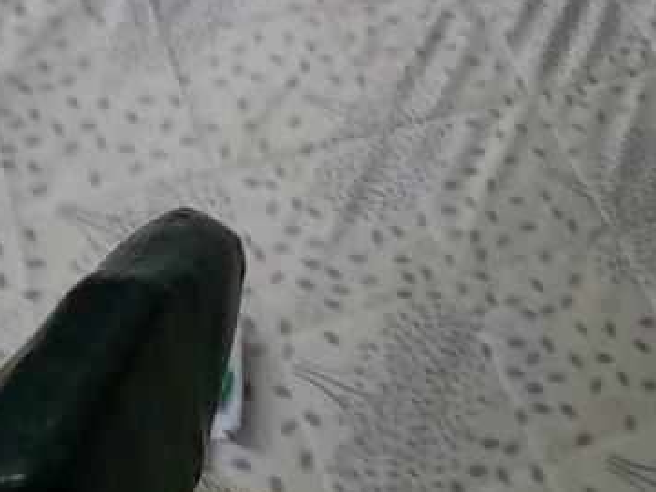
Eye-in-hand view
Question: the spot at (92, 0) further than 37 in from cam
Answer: No

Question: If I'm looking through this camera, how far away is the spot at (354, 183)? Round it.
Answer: The spot at (354, 183) sits about 16 in away.

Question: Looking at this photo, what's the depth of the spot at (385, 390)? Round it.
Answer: Looks like 14 in.

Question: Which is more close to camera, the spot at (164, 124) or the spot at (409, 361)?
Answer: The spot at (409, 361) is in front.

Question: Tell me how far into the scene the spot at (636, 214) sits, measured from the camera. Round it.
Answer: Around 16 in.

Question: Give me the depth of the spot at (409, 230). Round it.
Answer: About 16 in from the camera.

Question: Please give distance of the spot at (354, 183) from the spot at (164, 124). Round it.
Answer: Approximately 4 in.

